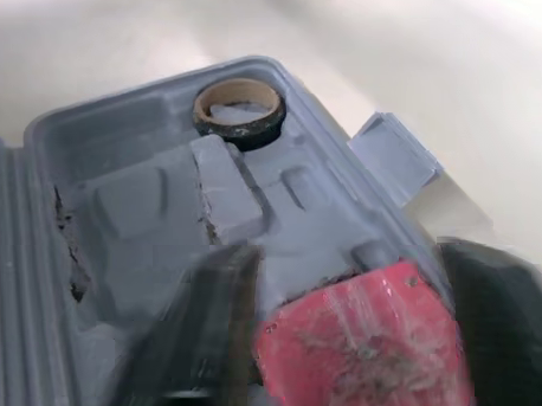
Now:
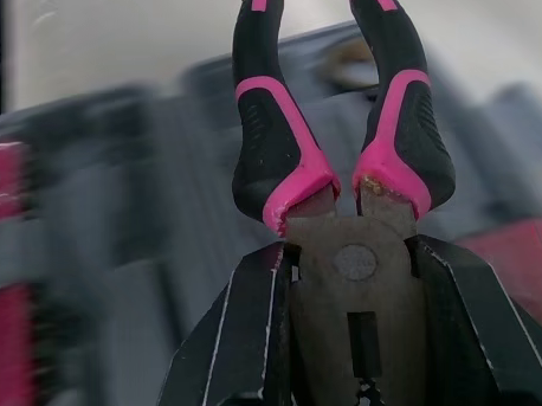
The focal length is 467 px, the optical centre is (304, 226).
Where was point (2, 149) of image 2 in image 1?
out of view
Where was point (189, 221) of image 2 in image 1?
[12, 286]
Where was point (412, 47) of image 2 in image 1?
moved
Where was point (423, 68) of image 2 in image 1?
moved
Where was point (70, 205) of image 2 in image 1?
out of view
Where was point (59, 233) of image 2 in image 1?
out of view
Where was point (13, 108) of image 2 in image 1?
out of view
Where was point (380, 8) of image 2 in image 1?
moved
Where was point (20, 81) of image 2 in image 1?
out of view
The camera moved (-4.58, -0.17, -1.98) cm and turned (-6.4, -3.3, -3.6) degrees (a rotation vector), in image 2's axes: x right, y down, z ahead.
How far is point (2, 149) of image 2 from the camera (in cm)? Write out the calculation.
Same point in image 1: out of view, so can't triangulate
Depth by eye: about 20.8 cm
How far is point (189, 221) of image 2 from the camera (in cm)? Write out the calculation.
Same point in image 1: (12, 286)
Lens distortion: small
Without the rotation = (12, 286) rotated by (6.4, 3.3, 3.6) degrees = (48, 216)
Disparity in x = 48 - 189 = -141 px
Pixels from centre = 48 - 304 = -256 px
Depth = (focal length * move right - pixels from centre * move ahead) / disparity = (467 * (-4.58) - (-256) * (-1.98)) / (-141) = (-2138.86 - 506.88) / (-141) = -2645.74 / (-141) = 18.8 cm
